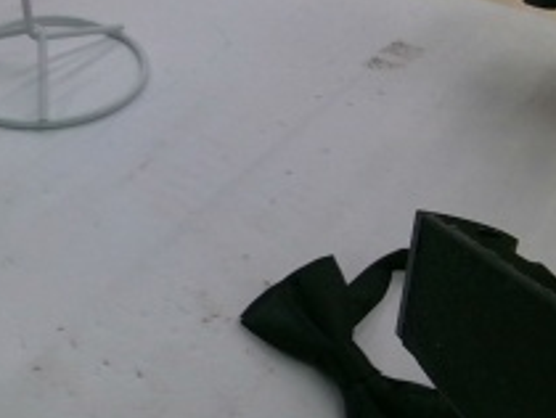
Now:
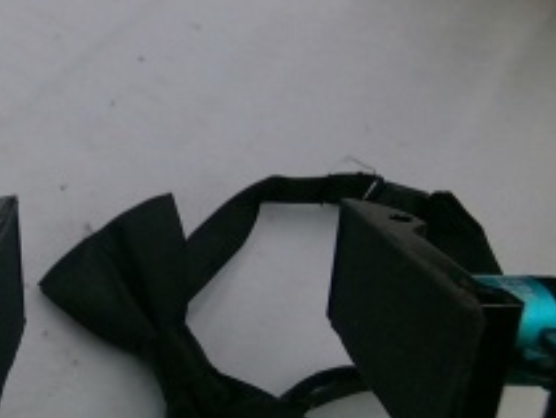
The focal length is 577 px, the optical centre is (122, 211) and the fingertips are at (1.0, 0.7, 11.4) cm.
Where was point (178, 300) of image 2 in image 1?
[347, 325]
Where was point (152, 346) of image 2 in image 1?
[331, 354]
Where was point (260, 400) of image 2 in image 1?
[417, 389]
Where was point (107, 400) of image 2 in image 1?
[298, 395]
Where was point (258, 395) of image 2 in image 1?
[414, 386]
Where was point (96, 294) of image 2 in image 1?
[283, 322]
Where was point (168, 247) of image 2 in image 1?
[334, 290]
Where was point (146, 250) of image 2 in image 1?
[318, 292]
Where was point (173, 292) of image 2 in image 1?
[342, 319]
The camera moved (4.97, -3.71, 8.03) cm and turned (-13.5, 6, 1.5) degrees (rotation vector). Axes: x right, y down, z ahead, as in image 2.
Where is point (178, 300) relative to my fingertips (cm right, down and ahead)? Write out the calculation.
Same point in image 1: (347, 325)
Lens distortion: small
With the camera's turn undone = (347, 325) rotated by (13.5, -6, -1.5) degrees = (278, 181)
Disparity in y = 181 - 300 = -119 px
Pixels from centre = 181 - 211 = -30 px
Depth = (focal length · move down - pixels from centre · move ahead) / disparity = (577 · (-3.71) - (-30) · 8.03) / (-119) = (-2140.67 - (-240.9)) / (-119) = -1899.77 / (-119) = 16.0 cm
Right of the camera = (x - centre x) · depth / focal length = (178 - 122) · 16.0 / 577 = 1.6 cm
Down from the camera = (y - centre y) · depth / focal length = (300 - 211) · 16.0 / 577 = 2.5 cm
Offset = (right, down, depth) - fingertips = (1.6, 2.5, 16.0) - (1.0, 0.7, 11.4) = (0.6, 1.8, 4.6) cm
Would the fingertips close on that exact spot? no
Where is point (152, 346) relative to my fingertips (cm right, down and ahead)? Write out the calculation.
Same point in image 1: (331, 354)
Lens distortion: small
With the camera's turn undone = (331, 354) rotated by (13.5, -6, -1.5) degrees = (262, 209)
Disparity in y = 209 - 346 = -137 px
Pixels from centre = 209 - 211 = -2 px
Depth = (focal length · move down - pixels from centre · move ahead) / disparity = (577 · (-3.71) - (-2) · 8.03) / (-137) = (-2140.67 - (-16.06)) / (-137) = -2124.61 / (-137) = 15.5 cm
Right of the camera = (x - centre x) · depth / focal length = (152 - 122) · 15.5 / 577 = 0.8 cm
Down from the camera = (y - centre y) · depth / focal length = (346 - 211) · 15.5 / 577 = 3.6 cm
Offset = (right, down, depth) - fingertips = (0.8, 3.6, 15.5) - (1.0, 0.7, 11.4) = (-0.2, 2.9, 4.1) cm
Would the fingertips close on that exact spot? no
